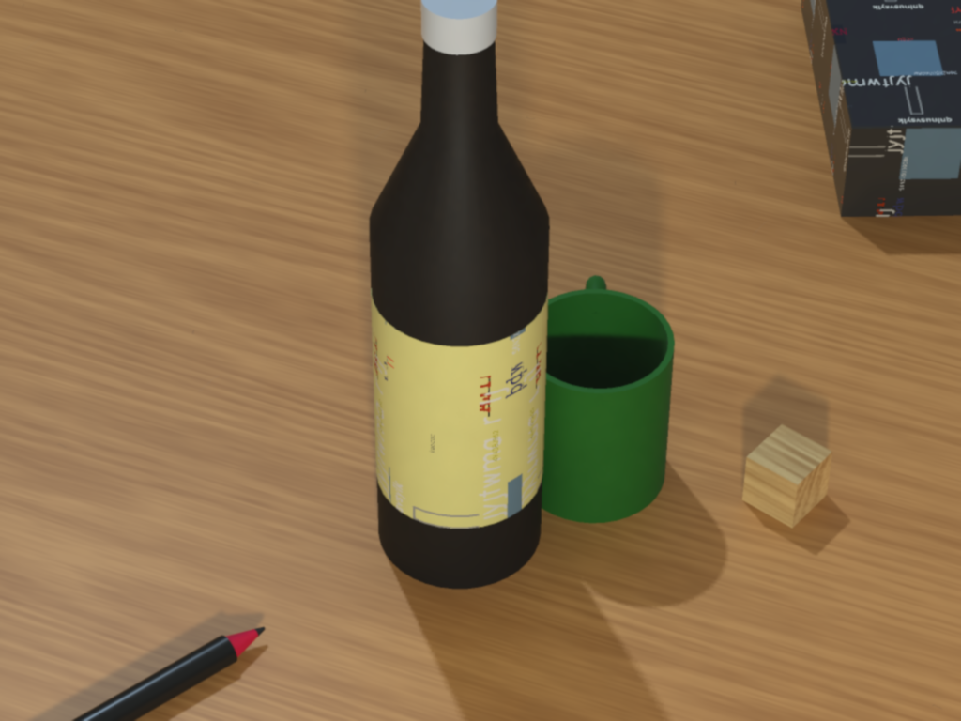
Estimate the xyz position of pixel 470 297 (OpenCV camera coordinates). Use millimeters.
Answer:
(-4, -26, 1114)

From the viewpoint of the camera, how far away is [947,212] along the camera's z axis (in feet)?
4.687

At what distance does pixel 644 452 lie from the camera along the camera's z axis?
4.084ft

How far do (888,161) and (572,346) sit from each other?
0.759 ft

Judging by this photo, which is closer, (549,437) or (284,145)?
(549,437)

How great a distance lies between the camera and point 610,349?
1280 mm

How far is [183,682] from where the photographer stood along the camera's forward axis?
46.45 inches

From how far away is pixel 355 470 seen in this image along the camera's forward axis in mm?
1290

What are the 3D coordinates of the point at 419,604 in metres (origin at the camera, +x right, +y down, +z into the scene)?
(-0.028, 0.111, 1.227)

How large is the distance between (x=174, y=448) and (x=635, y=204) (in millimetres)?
295

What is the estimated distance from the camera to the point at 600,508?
1.258 metres

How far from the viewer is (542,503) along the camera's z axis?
126.9cm

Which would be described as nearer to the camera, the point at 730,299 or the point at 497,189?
the point at 497,189

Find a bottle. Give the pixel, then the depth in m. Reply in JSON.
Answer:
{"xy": [459, 324], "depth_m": 1.124}

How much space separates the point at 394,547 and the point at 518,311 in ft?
0.523

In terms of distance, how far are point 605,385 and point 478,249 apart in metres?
0.210

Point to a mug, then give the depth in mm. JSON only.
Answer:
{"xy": [604, 426], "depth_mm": 1222}

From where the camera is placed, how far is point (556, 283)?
1.390 m
